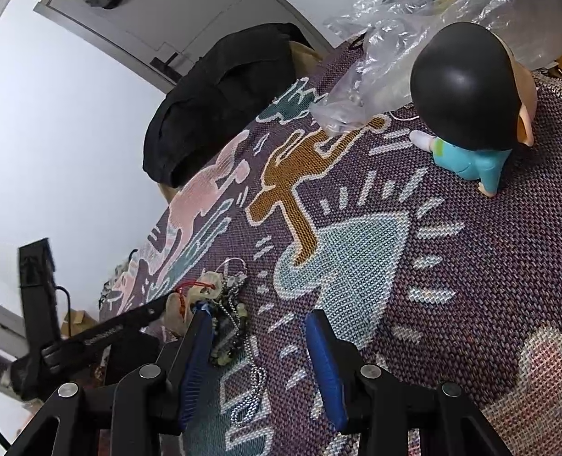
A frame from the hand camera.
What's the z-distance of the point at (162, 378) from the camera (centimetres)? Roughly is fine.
Approx. 7 cm.
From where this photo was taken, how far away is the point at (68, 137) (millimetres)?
Approx. 1343 mm.
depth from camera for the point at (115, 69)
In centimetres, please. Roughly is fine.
Approx. 124 cm.
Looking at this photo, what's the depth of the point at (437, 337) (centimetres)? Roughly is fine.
Approx. 11 cm.
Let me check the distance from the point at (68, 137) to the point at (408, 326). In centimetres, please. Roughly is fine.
Approx. 195 cm.
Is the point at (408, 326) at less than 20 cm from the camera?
Yes.
